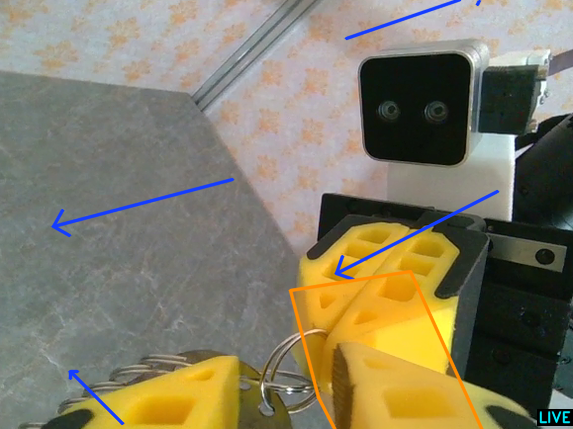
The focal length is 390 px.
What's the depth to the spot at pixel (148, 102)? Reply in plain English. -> That's 66.8cm.
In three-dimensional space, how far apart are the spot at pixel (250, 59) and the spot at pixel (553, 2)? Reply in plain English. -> About 50.3cm apart.
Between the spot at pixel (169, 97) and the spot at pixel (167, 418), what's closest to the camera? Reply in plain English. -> The spot at pixel (167, 418), by the look of it.
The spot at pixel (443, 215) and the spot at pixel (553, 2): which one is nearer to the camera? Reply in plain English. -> The nearer one is the spot at pixel (443, 215).
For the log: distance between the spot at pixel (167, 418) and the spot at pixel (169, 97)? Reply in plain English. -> Best guess: 73.6cm.
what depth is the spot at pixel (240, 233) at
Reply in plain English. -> Estimated at 67.2cm.
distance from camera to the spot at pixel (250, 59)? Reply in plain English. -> Its depth is about 76.3cm.
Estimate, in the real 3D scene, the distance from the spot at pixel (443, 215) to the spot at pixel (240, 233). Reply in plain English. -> Around 54.6cm, point to point.
